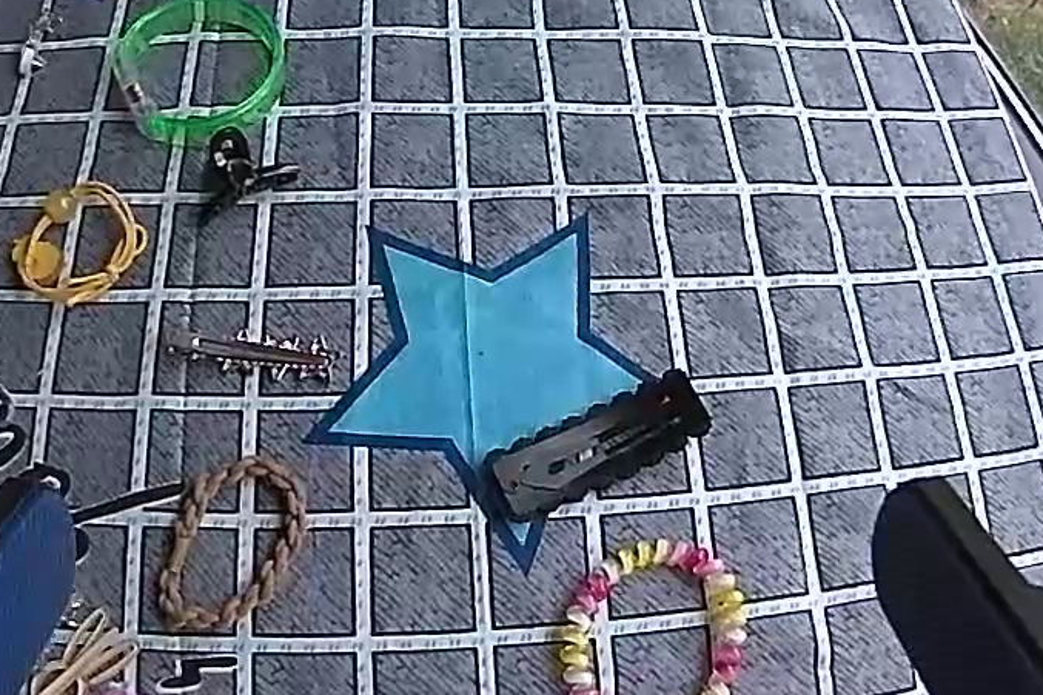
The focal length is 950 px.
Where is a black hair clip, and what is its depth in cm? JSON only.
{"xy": [600, 443], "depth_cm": 32.6}
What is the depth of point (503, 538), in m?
0.312
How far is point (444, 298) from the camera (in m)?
0.359
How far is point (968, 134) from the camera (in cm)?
42.0
